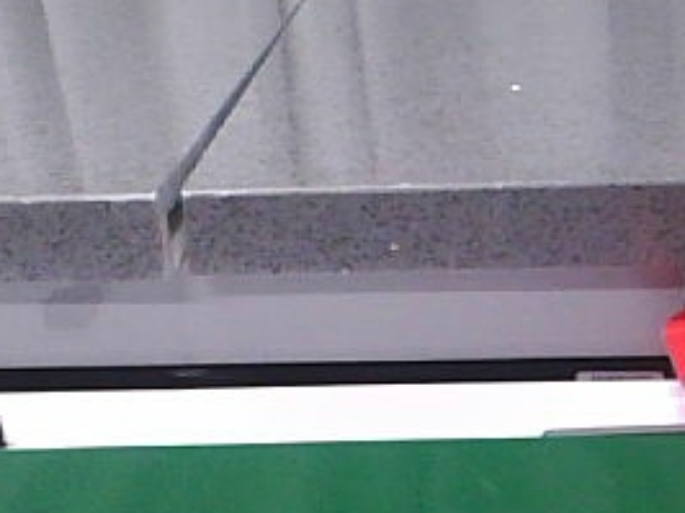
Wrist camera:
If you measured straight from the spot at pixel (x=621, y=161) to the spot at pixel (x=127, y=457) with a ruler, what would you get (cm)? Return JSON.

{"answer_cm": 26.4}

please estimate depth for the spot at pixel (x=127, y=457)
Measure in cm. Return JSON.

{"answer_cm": 38.3}

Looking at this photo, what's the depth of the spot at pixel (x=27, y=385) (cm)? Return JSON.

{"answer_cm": 58.9}

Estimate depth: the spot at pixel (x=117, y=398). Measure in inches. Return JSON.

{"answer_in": 22.6}

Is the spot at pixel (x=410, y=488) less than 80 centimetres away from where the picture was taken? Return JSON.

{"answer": true}

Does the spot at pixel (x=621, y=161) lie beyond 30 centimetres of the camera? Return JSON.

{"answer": true}

